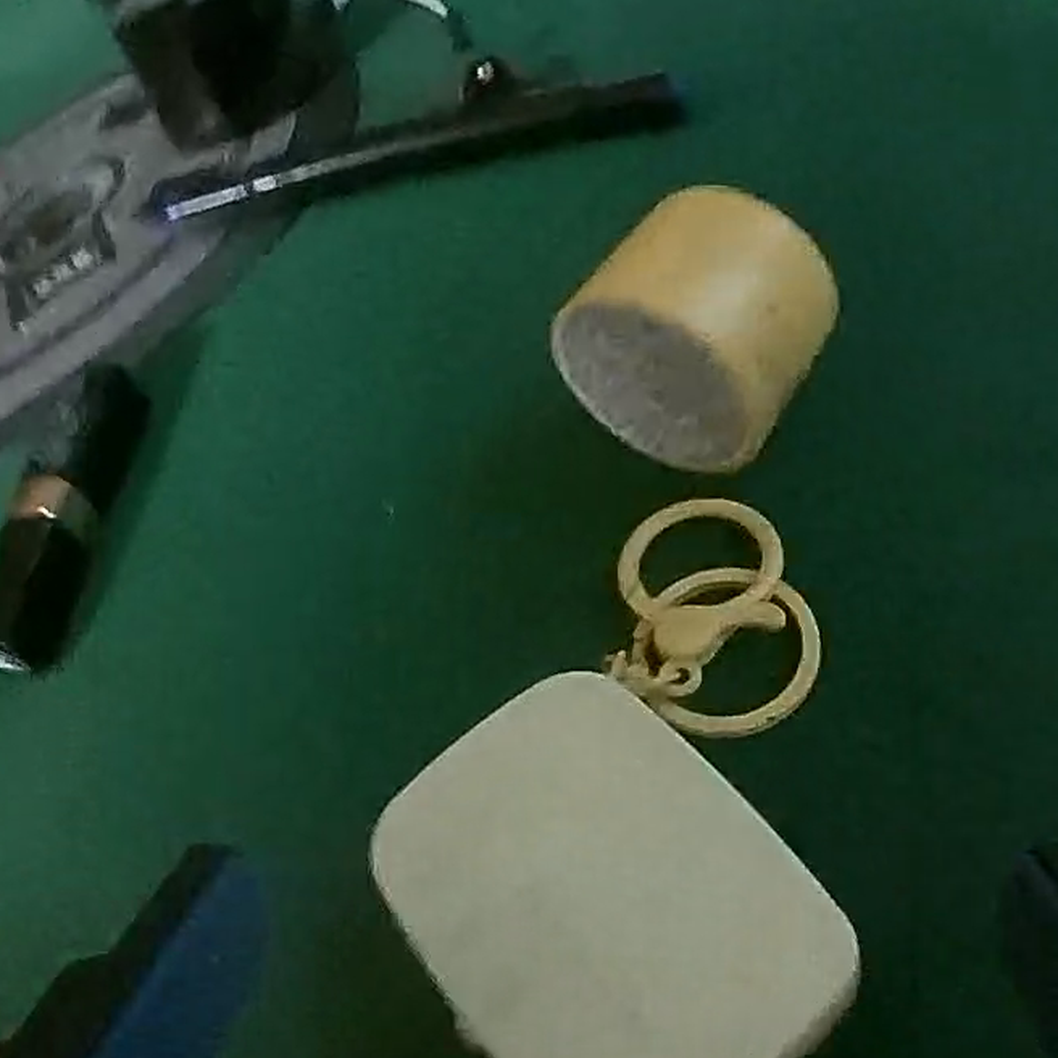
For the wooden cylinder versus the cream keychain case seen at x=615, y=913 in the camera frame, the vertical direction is up.
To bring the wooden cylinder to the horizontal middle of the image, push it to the left.
